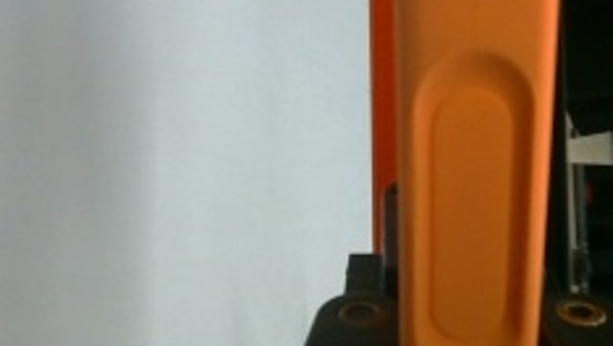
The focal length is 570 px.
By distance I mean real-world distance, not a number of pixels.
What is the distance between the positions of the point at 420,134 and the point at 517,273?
0.63 inches

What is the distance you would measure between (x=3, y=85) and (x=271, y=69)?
14.7 centimetres

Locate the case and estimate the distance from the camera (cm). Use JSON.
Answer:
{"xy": [480, 203], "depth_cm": 4.9}

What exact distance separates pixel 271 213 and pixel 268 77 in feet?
0.231

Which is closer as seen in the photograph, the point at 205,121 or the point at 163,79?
the point at 163,79

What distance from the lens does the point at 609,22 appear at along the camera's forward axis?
160.0cm

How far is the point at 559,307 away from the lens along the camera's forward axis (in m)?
0.070

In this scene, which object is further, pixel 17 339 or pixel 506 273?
pixel 17 339

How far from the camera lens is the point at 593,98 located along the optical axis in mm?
1441

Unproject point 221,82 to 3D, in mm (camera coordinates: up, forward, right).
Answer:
(41, 267, -37)

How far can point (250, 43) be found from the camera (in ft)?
0.944

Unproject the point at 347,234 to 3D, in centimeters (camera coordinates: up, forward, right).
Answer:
(-4.0, 37.2, 2.8)

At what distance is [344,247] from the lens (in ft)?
1.208

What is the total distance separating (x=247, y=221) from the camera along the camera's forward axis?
0.277m

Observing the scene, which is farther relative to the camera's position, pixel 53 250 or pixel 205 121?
pixel 205 121

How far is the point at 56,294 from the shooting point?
0.613ft

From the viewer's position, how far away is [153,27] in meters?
0.231

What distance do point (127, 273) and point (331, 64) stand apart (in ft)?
0.667
